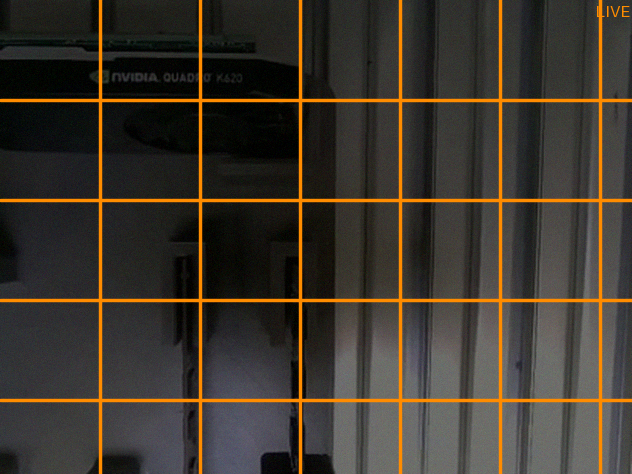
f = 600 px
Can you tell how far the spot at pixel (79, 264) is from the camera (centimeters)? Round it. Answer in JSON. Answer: {"answer_cm": 21}
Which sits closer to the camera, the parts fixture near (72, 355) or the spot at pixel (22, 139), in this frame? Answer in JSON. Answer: {"answer": "spot at pixel (22, 139)"}
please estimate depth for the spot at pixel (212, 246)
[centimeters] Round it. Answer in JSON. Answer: {"answer_cm": 22}
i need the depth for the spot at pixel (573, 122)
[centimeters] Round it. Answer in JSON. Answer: {"answer_cm": 23}
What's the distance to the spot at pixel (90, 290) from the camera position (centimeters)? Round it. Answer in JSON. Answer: {"answer_cm": 21}
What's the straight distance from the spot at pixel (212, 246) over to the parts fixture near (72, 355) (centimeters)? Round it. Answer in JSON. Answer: {"answer_cm": 7}
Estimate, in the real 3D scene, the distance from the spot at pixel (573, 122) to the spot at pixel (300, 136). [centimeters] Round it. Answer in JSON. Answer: {"answer_cm": 11}
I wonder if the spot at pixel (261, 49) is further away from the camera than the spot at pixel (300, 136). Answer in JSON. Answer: {"answer": true}
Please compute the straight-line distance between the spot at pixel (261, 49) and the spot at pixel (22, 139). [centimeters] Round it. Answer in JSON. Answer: {"answer_cm": 9}
